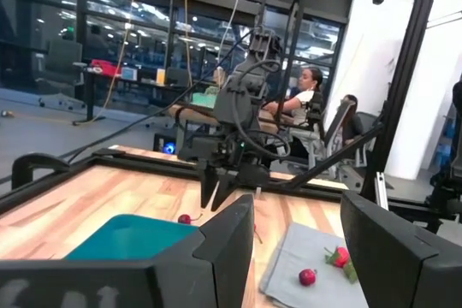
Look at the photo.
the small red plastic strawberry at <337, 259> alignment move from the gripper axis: Right by 10.3 cm, down by 27.1 cm
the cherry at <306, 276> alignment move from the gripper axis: Right by 4.2 cm, down by 25.0 cm
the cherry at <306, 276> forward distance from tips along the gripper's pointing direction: 22.6 cm
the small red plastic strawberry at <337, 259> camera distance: 47.2 cm
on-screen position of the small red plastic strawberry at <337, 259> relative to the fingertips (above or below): Below
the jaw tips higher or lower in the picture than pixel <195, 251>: Higher
